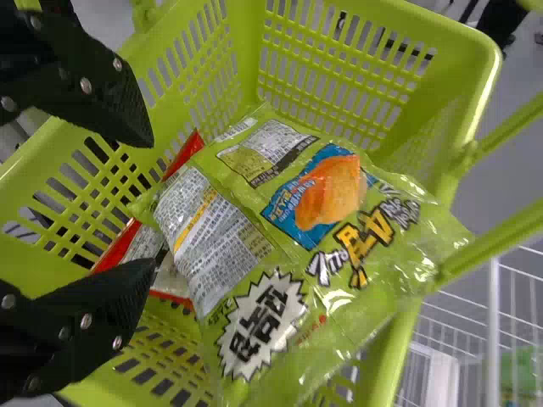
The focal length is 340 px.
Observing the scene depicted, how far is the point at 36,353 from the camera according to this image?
0.110 metres

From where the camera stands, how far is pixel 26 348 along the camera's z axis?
0.350 ft

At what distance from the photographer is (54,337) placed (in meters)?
0.112

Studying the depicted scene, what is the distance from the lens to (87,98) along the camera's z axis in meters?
0.112
